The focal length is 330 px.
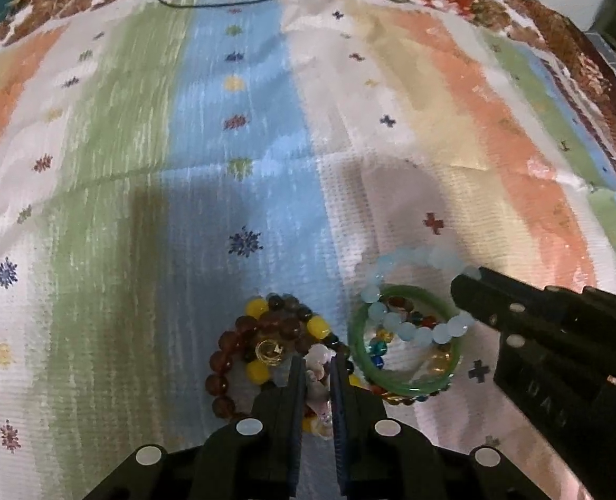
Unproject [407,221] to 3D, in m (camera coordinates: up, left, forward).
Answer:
(0.022, -0.073, 0.231)

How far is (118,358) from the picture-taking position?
0.162m

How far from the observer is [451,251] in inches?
8.93

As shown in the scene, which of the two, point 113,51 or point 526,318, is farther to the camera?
point 113,51

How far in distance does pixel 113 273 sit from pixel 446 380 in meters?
0.225

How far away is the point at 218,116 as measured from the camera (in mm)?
254

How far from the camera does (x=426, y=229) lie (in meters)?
0.231

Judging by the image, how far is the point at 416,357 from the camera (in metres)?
0.190

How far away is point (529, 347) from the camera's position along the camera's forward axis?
0.086 m

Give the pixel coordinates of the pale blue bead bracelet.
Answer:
(417, 298)

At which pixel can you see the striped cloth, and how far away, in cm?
(101,203), 20.2 cm

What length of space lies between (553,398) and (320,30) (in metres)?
0.431

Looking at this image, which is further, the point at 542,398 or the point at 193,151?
the point at 193,151

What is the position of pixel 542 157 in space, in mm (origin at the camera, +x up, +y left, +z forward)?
(126, -292, 320)

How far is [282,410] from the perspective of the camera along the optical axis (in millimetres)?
84

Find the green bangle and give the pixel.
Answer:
(404,388)

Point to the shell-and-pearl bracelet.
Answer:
(318, 388)

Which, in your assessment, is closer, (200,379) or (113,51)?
(200,379)

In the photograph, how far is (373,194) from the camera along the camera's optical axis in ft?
0.775

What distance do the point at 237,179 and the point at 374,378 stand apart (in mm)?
163

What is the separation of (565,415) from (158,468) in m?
0.104
